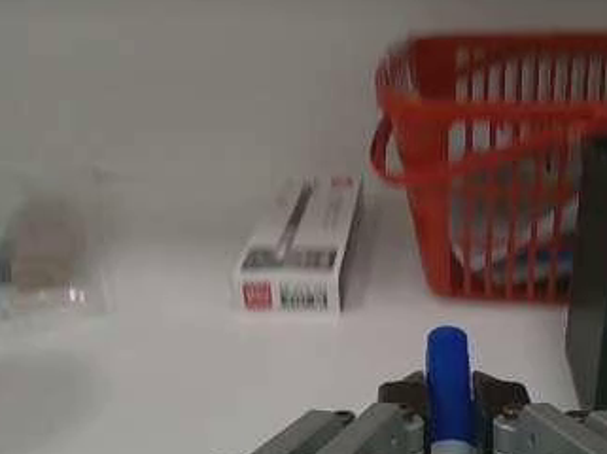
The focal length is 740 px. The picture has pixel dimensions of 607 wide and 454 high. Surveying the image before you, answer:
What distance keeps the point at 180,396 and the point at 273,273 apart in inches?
3.23

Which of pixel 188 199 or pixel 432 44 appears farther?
pixel 188 199

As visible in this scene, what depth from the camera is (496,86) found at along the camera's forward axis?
0.48 m

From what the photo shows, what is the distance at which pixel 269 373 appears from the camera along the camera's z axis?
13.85 inches

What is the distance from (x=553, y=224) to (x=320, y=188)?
18.4cm

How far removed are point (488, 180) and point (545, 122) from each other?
4.1 cm

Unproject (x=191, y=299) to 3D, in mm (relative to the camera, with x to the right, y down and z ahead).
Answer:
(-60, 40, 420)

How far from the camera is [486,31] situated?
48.3 centimetres

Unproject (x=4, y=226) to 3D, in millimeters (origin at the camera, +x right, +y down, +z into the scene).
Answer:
(-186, -1, 497)

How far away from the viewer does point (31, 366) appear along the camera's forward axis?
1.234ft

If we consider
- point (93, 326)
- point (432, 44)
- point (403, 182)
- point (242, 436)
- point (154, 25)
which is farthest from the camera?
point (154, 25)

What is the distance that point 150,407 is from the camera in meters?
0.34

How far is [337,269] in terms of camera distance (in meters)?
0.39

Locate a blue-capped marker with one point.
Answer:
[449, 386]

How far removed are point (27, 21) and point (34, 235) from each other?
0.576 ft

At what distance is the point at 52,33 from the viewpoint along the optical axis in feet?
1.83

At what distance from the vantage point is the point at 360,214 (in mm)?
493

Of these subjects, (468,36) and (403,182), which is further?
(468,36)
